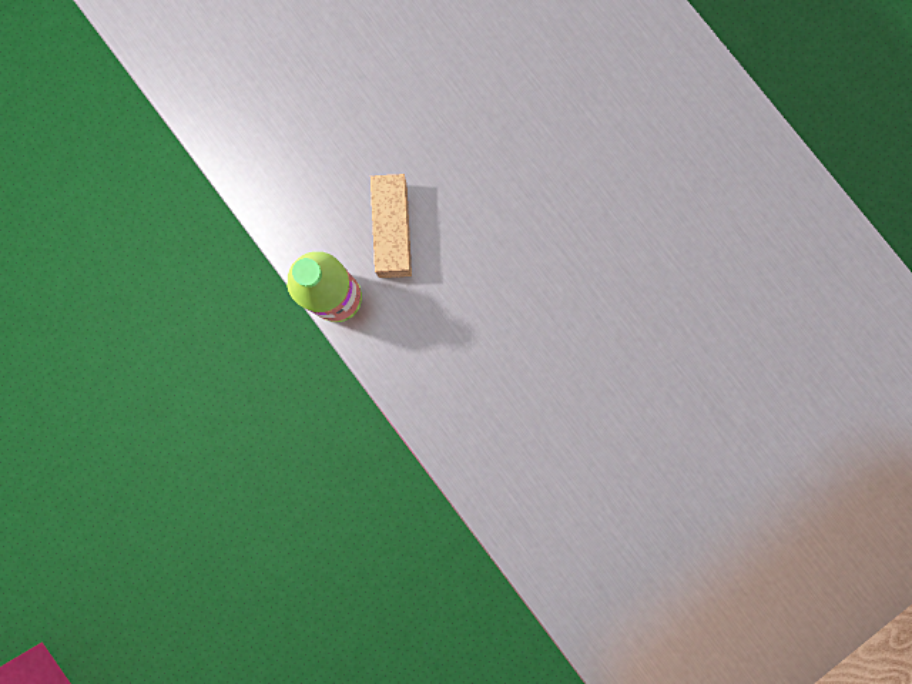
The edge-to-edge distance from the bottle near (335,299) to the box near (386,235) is 0.028 m.
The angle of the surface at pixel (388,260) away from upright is 90 deg.
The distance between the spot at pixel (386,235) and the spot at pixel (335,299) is 0.138 m.
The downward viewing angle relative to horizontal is 85 deg.
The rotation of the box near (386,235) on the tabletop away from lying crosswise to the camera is 87 deg.
